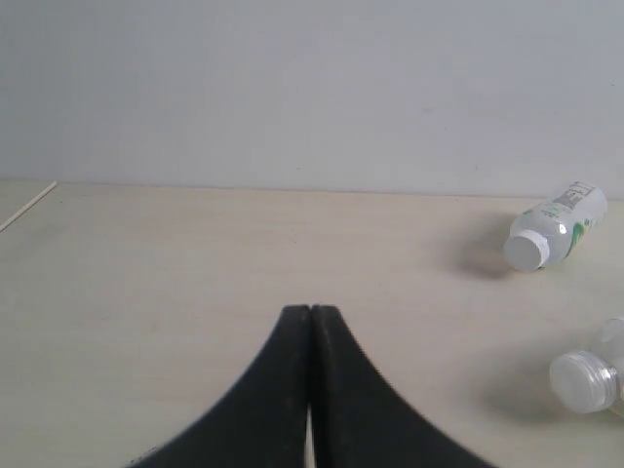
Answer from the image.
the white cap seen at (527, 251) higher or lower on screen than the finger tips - higher
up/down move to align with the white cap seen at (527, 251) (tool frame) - down: 13.7 cm
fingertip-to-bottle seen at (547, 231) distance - 45.0 cm
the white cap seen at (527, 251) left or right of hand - right
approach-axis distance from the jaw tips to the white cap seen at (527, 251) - 34.4 cm
